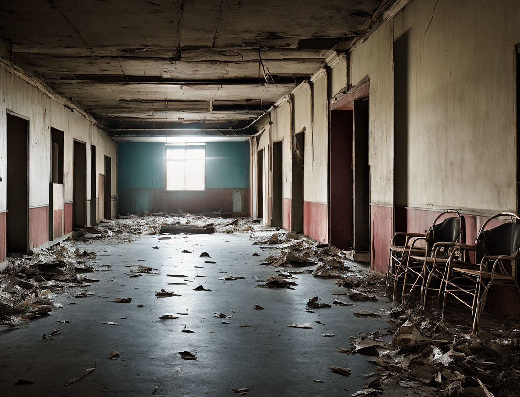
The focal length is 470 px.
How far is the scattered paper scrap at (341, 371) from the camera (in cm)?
282.8
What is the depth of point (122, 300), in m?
4.68
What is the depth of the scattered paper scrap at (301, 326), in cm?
382.2
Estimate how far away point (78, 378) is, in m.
2.75
